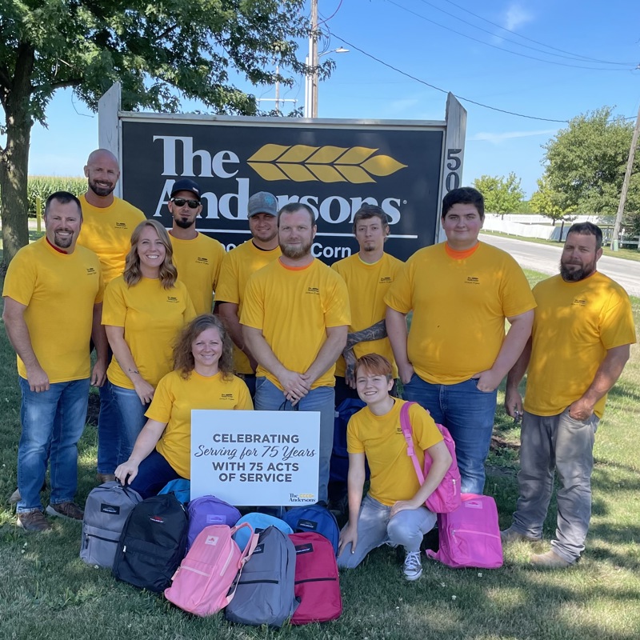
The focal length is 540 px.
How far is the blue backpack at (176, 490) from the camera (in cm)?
352.0
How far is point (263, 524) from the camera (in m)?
3.270
